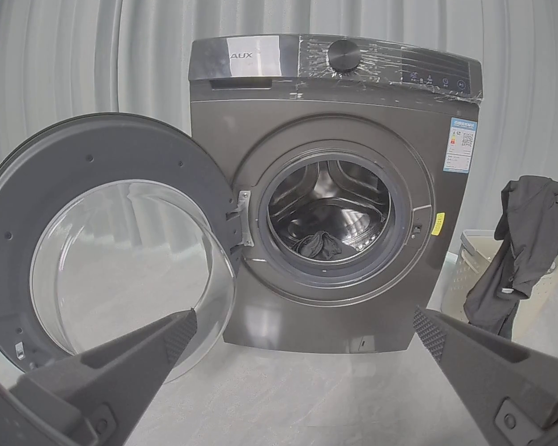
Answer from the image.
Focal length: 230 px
From this vantage point, how far off is point column 257, row 20 in cm? Just the number. 73.2
How far into the scene is point column 118, row 153, counting from the camera in cm? Just the number. 25.0
Work out how far point column 410, row 265 is from the camera's viewpoint. I need it in cm. Just the number. 50.6
How far apart, point to point, are point column 415, row 47 and point column 257, row 20 in cm? Just the number. 74.4
Is point column 434, row 382 less than 92 centimetres from the camera? True or false? True
How far away does point column 458, row 194 sit from the point where this was shot in cm? Just the number. 41.4
